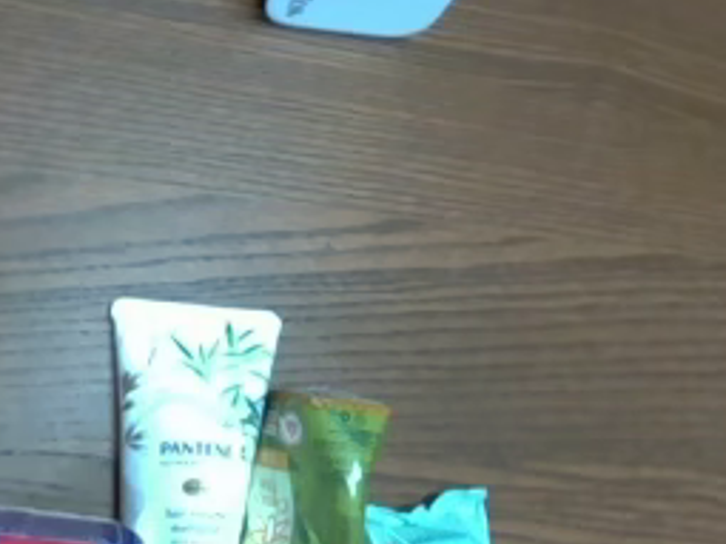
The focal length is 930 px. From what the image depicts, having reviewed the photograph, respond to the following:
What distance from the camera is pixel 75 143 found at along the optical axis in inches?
16.39

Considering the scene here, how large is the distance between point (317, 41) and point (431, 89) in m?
0.065

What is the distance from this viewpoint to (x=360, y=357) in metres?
0.455

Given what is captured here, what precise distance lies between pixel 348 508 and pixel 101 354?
0.129 m

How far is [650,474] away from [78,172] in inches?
13.34

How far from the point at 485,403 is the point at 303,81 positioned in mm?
186

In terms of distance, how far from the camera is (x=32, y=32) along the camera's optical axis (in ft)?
1.368

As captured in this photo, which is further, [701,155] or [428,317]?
[701,155]

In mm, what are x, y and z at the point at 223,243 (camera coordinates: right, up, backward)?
(-67, 13, -436)

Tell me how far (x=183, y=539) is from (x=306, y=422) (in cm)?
7.1

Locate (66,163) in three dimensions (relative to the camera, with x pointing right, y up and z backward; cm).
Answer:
(-13.4, 4.9, -41.3)

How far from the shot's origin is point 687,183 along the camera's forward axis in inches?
21.83

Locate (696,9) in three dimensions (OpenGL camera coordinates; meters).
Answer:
(0.192, 0.151, -0.577)

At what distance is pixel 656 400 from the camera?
0.522 m

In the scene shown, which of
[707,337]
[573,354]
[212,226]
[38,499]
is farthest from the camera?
[707,337]

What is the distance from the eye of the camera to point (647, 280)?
53.2 centimetres

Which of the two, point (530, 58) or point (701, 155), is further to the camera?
point (701, 155)

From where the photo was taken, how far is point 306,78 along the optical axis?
0.468 metres

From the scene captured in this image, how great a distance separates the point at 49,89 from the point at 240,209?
0.102 metres

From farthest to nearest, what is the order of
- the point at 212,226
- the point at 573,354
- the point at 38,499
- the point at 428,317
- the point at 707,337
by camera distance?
the point at 707,337
the point at 573,354
the point at 428,317
the point at 212,226
the point at 38,499

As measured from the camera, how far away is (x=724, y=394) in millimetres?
541

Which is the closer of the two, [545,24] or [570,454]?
[570,454]

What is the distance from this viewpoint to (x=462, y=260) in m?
0.487
